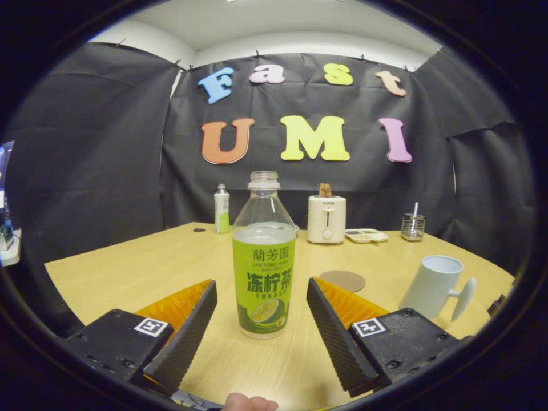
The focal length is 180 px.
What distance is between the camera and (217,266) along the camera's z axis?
0.371m

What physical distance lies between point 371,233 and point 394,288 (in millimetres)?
393

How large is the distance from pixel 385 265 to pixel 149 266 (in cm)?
54.7

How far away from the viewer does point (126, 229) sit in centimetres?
64.5

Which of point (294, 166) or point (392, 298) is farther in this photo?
point (294, 166)

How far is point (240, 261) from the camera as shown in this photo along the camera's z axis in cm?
15.0

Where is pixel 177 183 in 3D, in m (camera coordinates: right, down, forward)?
(-0.503, -0.136, 0.868)

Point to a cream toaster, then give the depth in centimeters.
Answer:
[326, 219], 54.3 centimeters

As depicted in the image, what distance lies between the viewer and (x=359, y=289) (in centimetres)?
25.8

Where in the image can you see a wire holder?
[412, 226]

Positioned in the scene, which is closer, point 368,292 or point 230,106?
point 368,292

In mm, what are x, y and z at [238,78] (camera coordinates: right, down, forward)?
(-199, -927, 872)

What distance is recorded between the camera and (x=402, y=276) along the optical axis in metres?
0.284

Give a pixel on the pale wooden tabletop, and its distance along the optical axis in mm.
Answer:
(129, 268), 286 mm

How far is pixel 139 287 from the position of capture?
0.736ft

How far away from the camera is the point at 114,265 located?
0.276m

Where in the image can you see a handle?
(466, 298)

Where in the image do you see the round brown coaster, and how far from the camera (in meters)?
(342,280), 0.299 meters

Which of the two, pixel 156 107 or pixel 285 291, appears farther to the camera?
pixel 156 107

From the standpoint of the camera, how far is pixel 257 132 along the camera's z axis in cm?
85.8

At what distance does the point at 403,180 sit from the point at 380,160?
17.4cm

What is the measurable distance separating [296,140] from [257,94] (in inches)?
16.27
